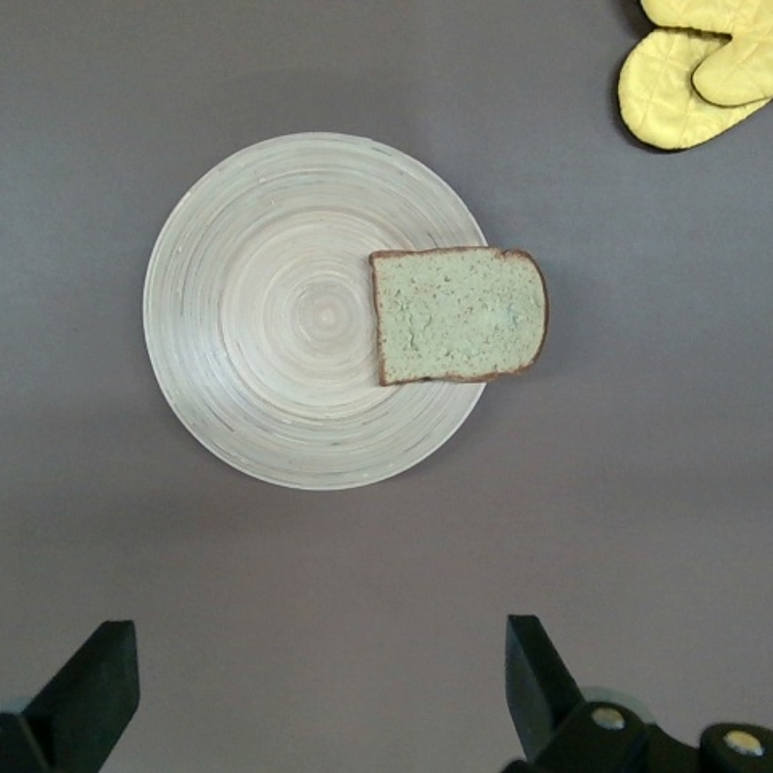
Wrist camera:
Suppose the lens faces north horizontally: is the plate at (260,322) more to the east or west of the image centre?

west

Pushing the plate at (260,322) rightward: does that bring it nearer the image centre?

yes

